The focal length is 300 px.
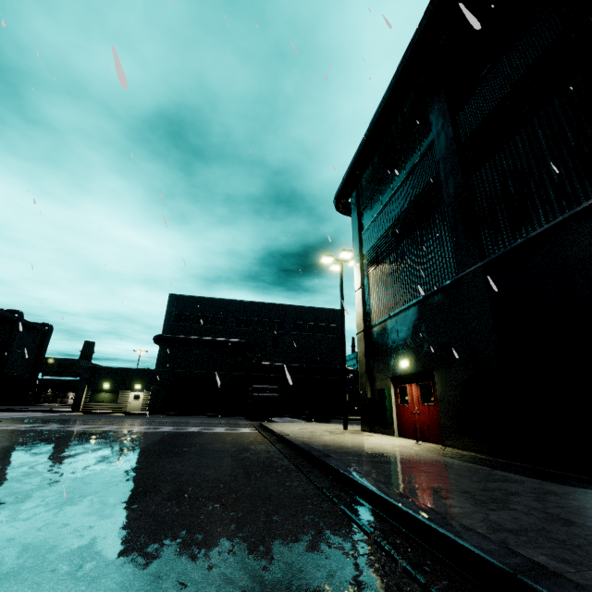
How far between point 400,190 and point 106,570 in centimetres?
1467

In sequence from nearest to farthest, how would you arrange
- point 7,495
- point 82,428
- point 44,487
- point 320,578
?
point 320,578 < point 7,495 < point 44,487 < point 82,428

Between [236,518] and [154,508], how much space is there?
1.17 m

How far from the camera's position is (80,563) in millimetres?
2521

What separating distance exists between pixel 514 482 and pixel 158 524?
208 inches

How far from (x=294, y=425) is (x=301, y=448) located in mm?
9774

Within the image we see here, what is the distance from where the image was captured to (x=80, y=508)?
12.5 feet

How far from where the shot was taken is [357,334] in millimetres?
16281

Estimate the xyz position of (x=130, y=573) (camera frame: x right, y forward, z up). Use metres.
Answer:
(-1.34, 2.41, -2.25)

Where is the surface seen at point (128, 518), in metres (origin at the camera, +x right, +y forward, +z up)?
(-2.01, 3.54, -2.66)

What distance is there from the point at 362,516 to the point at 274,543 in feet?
3.97

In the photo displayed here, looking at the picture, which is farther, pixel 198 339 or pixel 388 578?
pixel 198 339

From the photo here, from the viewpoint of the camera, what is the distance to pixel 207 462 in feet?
23.4

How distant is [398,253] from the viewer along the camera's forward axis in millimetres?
13258

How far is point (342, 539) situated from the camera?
3.13m

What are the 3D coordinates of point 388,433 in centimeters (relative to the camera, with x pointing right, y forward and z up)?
(395, 1257, -583)

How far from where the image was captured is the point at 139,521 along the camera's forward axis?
346 cm

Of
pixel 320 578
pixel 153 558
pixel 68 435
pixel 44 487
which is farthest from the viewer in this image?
pixel 68 435

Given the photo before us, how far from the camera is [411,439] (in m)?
11.1

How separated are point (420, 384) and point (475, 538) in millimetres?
9092

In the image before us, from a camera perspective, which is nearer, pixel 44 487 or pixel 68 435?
pixel 44 487

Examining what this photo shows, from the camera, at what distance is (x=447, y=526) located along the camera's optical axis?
2.77 meters

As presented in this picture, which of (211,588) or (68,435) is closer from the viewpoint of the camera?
(211,588)
